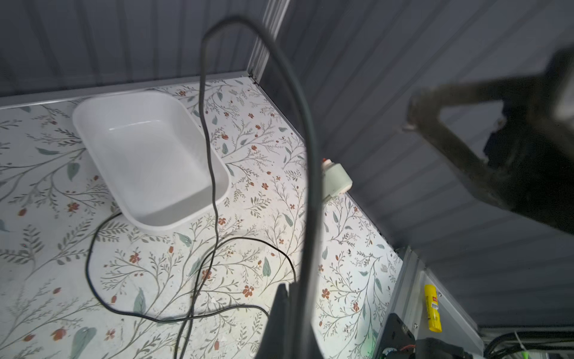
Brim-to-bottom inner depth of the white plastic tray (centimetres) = 6.2
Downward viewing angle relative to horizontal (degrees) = 47
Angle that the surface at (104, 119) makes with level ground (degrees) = 77
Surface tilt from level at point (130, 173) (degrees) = 1
